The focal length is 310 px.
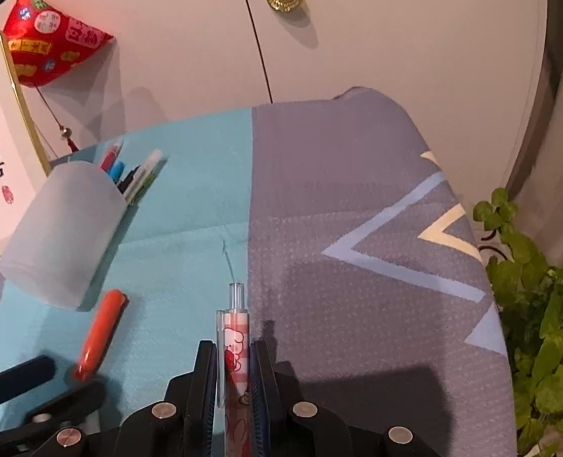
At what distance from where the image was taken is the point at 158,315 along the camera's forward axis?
181 millimetres

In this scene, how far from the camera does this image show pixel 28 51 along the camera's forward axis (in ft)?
0.96

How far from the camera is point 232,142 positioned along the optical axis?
11.56 inches

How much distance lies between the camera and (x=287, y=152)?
0.27 m

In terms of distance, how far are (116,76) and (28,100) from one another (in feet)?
0.74

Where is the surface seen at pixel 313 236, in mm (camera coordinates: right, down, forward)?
(21, 5, 206)

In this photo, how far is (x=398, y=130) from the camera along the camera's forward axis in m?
0.28

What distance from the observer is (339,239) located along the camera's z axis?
0.20 metres

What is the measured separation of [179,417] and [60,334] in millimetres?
179

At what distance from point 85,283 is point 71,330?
0.04 meters

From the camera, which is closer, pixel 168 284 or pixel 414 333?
pixel 414 333

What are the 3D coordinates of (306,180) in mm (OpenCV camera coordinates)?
(20, -38, 243)

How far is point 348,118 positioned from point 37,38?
0.45m

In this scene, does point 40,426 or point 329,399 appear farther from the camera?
point 329,399

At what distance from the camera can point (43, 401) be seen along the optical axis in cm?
14.3

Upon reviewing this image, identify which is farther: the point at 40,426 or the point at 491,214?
the point at 491,214

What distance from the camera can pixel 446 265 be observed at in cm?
17.9

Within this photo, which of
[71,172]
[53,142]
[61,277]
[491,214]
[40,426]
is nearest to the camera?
[40,426]

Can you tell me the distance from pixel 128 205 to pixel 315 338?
0.19 meters

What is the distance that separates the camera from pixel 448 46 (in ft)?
1.34

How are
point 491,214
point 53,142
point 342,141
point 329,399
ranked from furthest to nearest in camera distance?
point 53,142, point 491,214, point 342,141, point 329,399

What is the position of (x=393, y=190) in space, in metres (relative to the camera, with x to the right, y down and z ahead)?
(0.085, -0.030, 0.224)

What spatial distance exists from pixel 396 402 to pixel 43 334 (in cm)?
24.6
